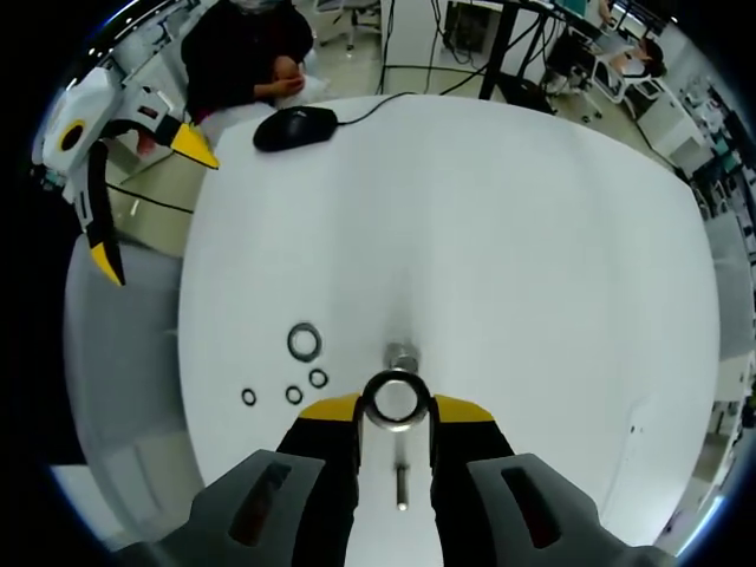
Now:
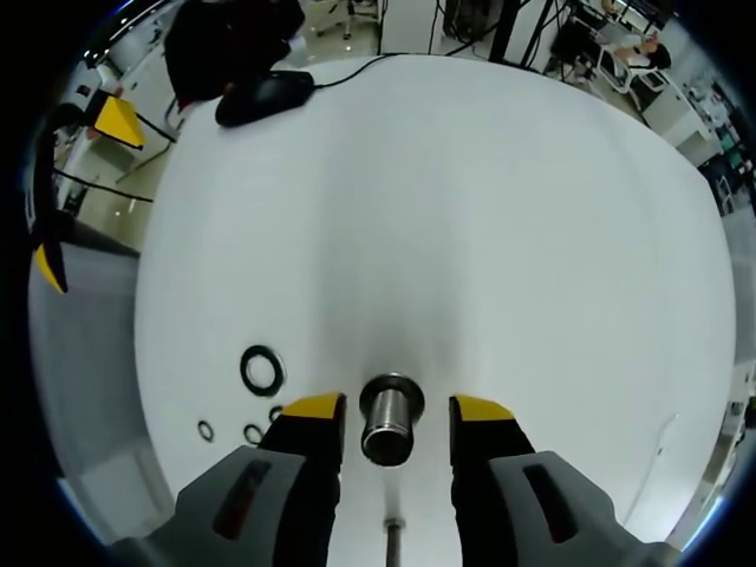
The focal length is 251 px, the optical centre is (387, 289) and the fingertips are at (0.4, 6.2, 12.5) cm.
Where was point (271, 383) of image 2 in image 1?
[312, 351]
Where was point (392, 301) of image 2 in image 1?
[400, 299]
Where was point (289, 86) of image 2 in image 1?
[316, 122]
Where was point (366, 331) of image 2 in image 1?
[382, 319]
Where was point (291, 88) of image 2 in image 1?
[317, 123]
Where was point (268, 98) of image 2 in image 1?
[299, 132]
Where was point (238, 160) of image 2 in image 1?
[274, 183]
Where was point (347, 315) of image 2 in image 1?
[366, 308]
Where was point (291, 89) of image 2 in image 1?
[317, 124]
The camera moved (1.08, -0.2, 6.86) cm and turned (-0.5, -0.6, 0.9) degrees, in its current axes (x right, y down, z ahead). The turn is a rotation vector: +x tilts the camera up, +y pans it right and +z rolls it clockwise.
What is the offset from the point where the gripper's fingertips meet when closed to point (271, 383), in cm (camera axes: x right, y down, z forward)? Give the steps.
Match in image 1: (312, 351)
Lens distortion: too large to triangulate
Depth: about 14.1 cm
Right of the camera: about -7.5 cm
Down from the camera: about 6.1 cm
From the fingertips = (right, down, depth) - fingertips = (-7.5, 6.1, 14.1) - (0.4, 6.2, 12.5) = (-7.9, -0.1, 1.6) cm
Is that point where the fingertips would close? no
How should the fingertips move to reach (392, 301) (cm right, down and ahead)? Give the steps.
Match in image 1: (400, 299)
Lens distortion: small
Without the rotation = (400, 299) rotated by (0.5, 0.6, -0.9) degrees = (403, 297)
Parallax in x = 403 - 392 = 11 px
Pixels from centre = 403 - 387 = 16 px
Depth = (focal length * move right - pixels from centre * move ahead) / parallax = (251 * 1.08 - 16 * 6.86) / 11 = (271.08 - 109.76) / 11 = 161.32 / 11 = 14.7 cm
Right of the camera = (x - centre x) * depth / focal length = (392 - 387) * 14.7 / 251 = 0.3 cm
Down from the camera = (y - centre y) * depth / focal length = (301 - 289) * 14.7 / 251 = 0.7 cm
From the fingertips = (right, down, depth) - fingertips = (0.3, 0.7, 14.7) - (0.4, 6.2, 12.5) = (-0.1, -5.5, 2.2) cm
Is that point where the fingertips would close? no
